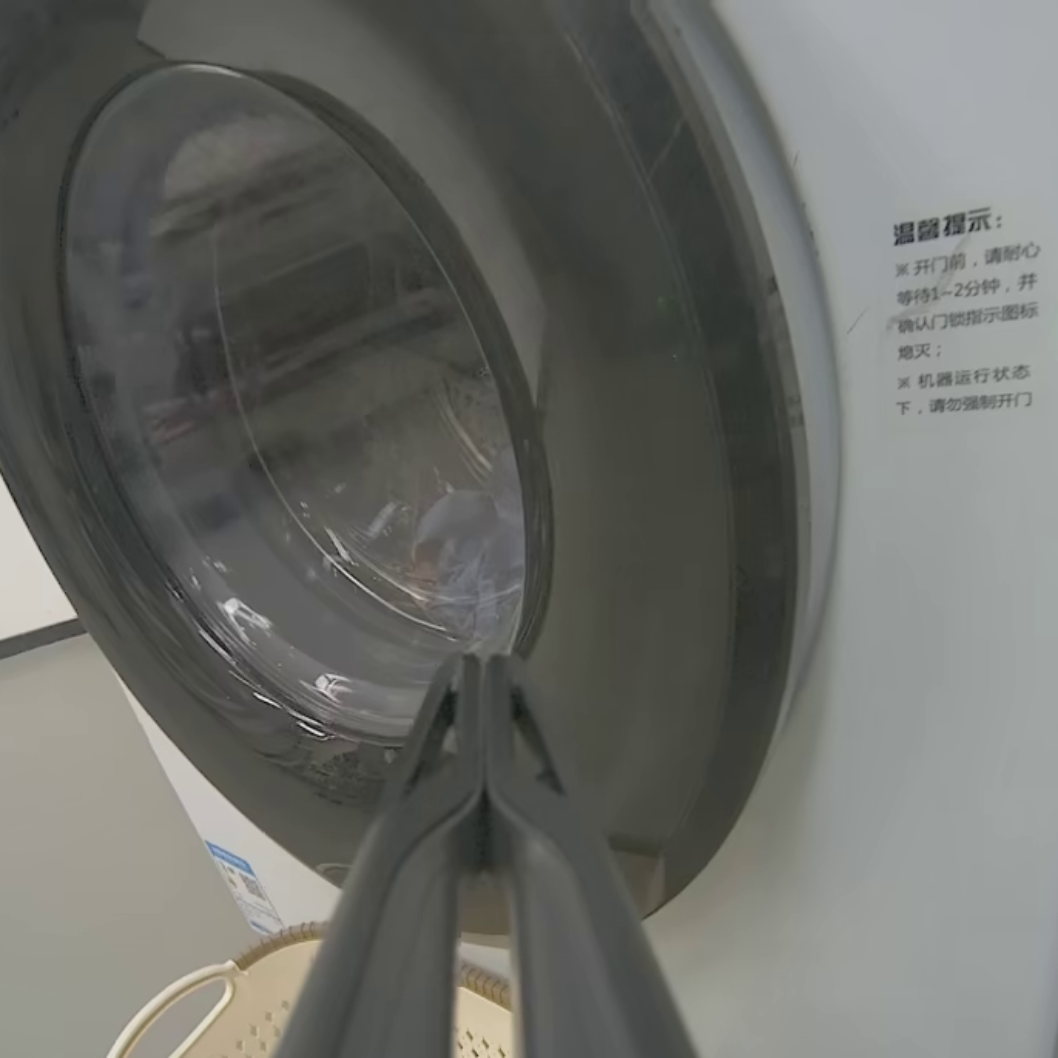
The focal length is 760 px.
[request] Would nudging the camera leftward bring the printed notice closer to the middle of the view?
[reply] no
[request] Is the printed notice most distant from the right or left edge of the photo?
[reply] left
